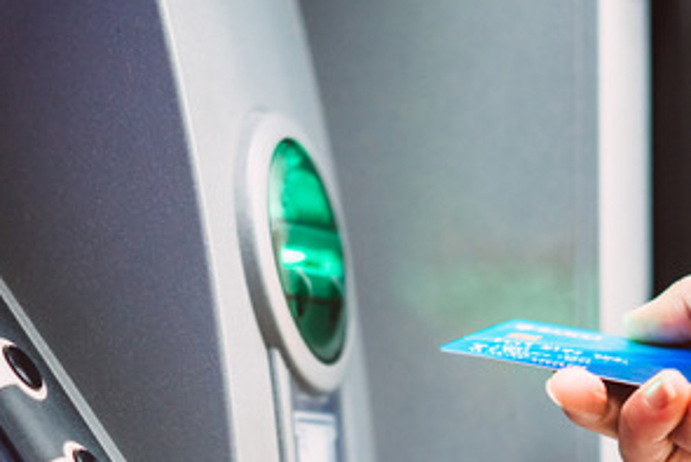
<question>Sanity check: how long is the illuminated green light @ (308, 249) really, in cm? Reply in plain English.</question>
<answer>I'd say 6.7 cm.</answer>
<question>Find the depth of the illuminated green light @ (308, 249). In cm, please. Reply in plain English.</question>
<answer>Around 48.6 cm.</answer>
<question>what is distance of the blue debit card @ (589, 352) to the camera
In cm, please. Reply in plain English.</question>
<answer>The blue debit card @ (589, 352) sits about 43.6 cm away.</answer>
<question>how far is it the blue debit card @ (589, 352) to the illuminated green light @ (308, 249)
In cm, please. Reply in plain English.</question>
<answer>10.2 cm</answer>
